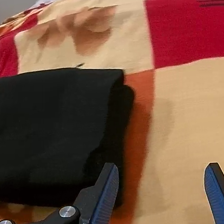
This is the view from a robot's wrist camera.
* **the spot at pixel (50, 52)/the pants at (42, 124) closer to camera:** pants at (42, 124)
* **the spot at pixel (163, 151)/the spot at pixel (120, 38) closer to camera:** spot at pixel (163, 151)
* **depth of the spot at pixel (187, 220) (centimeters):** 14.0
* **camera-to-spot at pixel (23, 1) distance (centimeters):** 132.9
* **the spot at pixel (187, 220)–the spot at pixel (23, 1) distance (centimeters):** 161.4
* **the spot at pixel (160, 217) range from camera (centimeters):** 14.8
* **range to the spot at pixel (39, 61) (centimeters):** 34.0
